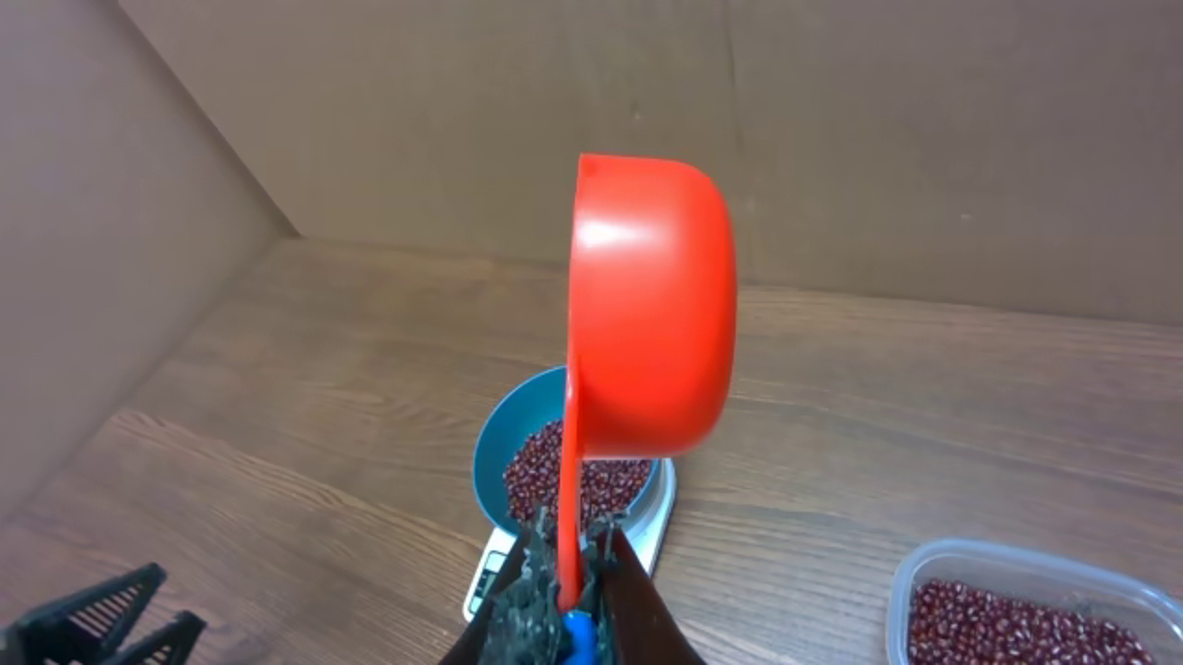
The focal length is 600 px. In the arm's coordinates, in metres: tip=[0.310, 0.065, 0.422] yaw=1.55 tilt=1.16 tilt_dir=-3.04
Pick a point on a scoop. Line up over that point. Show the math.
Scoop: at (651, 303)
Where the gripper would land: below the image
Gap right in the image ≈ 0.017 m
Gap up in the image ≈ 0.024 m
Image right, in the arm's axes = (cos(yaw), sin(yaw)) = (cos(1.55), sin(1.55)) = (0.021, 1.000)
Image up, in the arm's axes = (-sin(yaw), cos(yaw)) = (-1.000, 0.021)
Move = gap right × image right + gap up × image up = 0.017 × (0.021, 1.000) + 0.024 × (-1.000, 0.021) = (-0.024, 0.018) m
New position = tip + move = (0.310, 0.065) + (-0.024, 0.018) = (0.286, 0.083) m
Distance to move = √((-0.024)² + 0.018²) = 0.030 m
Lined up already (within 0.02 m)? 0.030 ≥ 0.02, so no
